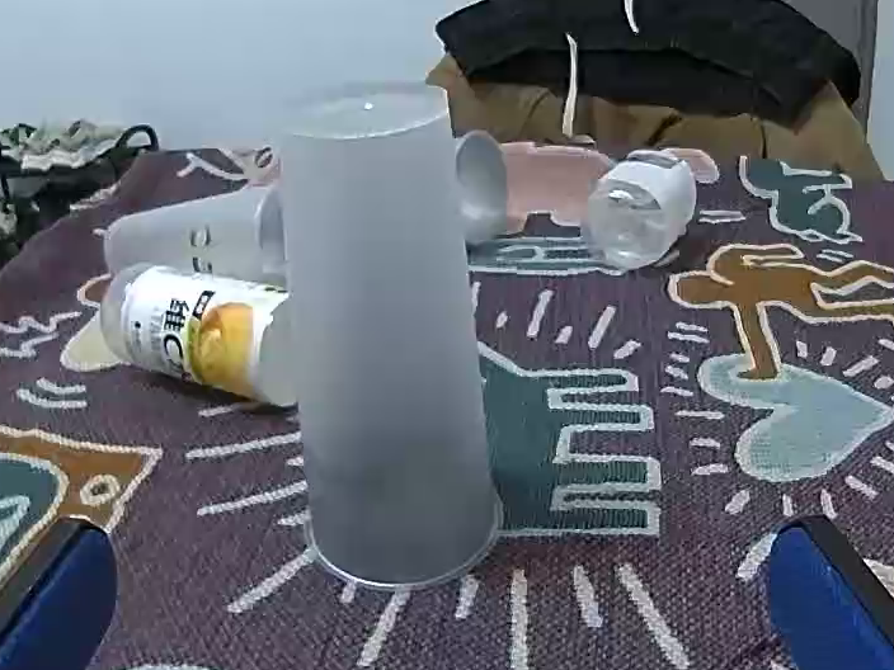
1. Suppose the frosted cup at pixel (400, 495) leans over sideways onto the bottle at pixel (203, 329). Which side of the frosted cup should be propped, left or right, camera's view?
left
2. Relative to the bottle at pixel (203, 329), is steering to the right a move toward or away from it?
away from
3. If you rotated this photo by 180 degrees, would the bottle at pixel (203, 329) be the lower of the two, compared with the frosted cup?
yes
